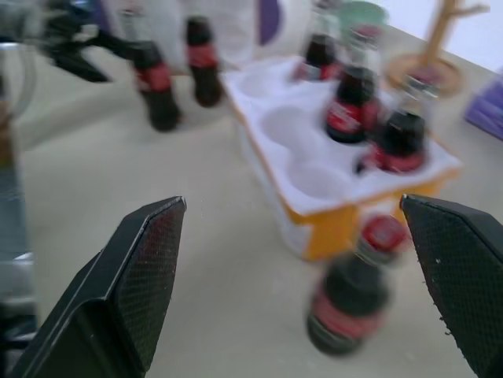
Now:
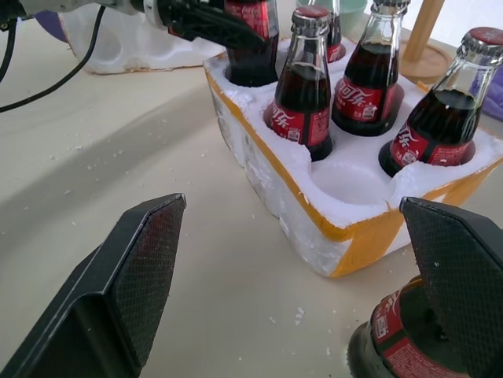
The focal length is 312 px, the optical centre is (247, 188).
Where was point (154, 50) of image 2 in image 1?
hidden
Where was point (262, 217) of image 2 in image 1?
[258, 205]
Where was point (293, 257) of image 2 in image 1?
[278, 239]
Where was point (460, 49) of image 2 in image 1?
[408, 83]
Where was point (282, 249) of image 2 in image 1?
[270, 232]
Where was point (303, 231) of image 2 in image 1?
[281, 217]
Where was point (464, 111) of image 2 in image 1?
[412, 132]
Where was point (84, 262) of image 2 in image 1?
on the gripper
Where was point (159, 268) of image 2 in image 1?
on the gripper
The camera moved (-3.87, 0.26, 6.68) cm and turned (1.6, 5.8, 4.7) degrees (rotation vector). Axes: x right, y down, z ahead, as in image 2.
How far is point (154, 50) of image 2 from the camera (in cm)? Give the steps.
Same point in image 1: hidden, so can't triangulate
Depth ≈ 48.2 cm
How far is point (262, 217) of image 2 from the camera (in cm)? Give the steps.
Same point in image 1: (258, 205)
Lens distortion: small
With the camera's turn undone = (258, 205) rotated by (-1.6, -5.8, -4.7) degrees = (228, 214)
Disparity in x = 228 - 262 = -34 px
Pixels from centre = 228 - 247 = -19 px
Depth = (focal length · move right - pixels from centre · move ahead) / disparity = (312 · (-3.87) - (-19) · 6.68) / (-34) = (-1207.44 - (-126.92)) / (-34) = -1080.52 / (-34) = 31.8 cm
